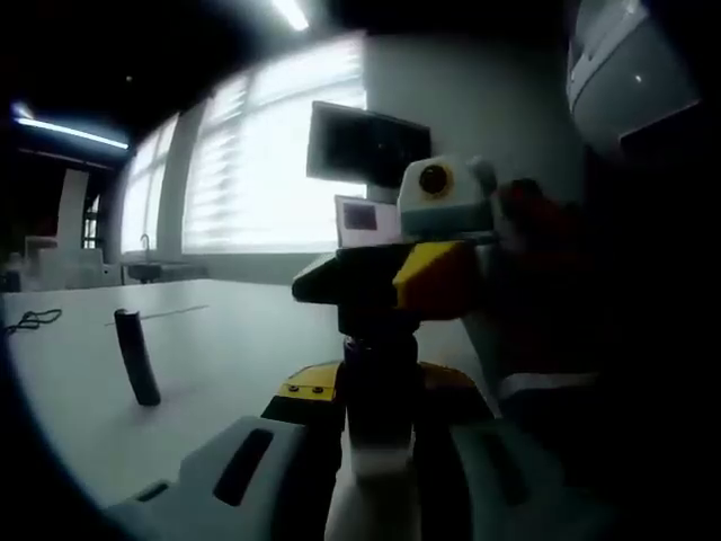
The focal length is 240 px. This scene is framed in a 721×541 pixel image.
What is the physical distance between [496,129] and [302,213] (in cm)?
127.1

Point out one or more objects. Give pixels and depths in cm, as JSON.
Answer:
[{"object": "dark-capped pale cosmetic bottle", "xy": [377, 418], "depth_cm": 9.0}, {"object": "white desk", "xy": [214, 338], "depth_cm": 30.3}]

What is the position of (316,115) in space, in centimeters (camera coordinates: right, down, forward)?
(-21.9, -61.3, 86.4)

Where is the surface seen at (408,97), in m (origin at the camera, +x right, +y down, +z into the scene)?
(0.250, -1.000, 1.209)

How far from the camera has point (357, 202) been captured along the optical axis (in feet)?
3.42

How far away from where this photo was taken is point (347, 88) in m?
1.37

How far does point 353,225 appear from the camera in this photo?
100.6 cm

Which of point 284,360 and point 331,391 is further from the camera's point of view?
point 284,360

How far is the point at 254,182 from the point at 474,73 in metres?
1.71

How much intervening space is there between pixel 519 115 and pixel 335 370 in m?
1.59

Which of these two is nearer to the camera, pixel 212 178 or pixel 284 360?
pixel 284 360

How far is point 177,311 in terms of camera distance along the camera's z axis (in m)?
0.41

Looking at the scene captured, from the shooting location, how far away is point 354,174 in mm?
948

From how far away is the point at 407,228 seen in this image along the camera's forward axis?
0.633 feet

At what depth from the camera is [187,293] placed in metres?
0.64

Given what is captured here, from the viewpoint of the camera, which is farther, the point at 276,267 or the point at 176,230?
the point at 176,230

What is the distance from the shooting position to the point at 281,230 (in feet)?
4.77

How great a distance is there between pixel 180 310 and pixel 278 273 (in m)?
1.03
